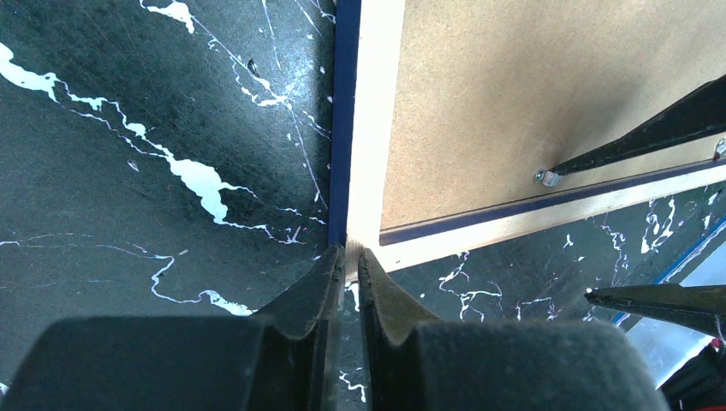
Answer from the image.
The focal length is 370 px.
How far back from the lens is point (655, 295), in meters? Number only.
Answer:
0.168
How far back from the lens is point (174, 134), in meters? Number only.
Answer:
0.115
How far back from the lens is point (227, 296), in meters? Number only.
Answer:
0.154
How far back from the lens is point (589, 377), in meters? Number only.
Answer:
0.031
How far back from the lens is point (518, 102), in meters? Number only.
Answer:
0.160
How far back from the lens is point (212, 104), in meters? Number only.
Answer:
0.116
